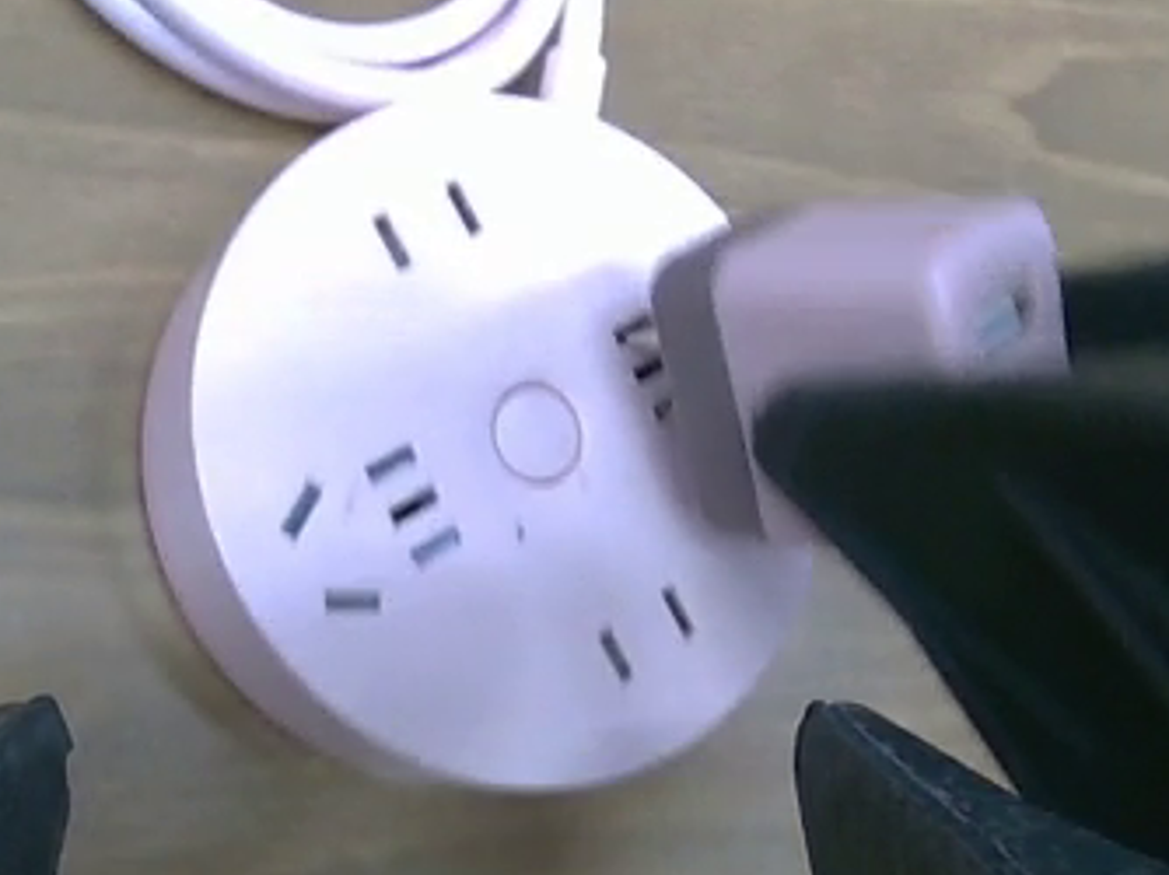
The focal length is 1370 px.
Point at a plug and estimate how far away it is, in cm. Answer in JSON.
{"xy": [939, 288], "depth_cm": 15.1}
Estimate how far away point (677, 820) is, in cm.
23.0
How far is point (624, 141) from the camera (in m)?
0.21
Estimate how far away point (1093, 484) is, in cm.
13.2
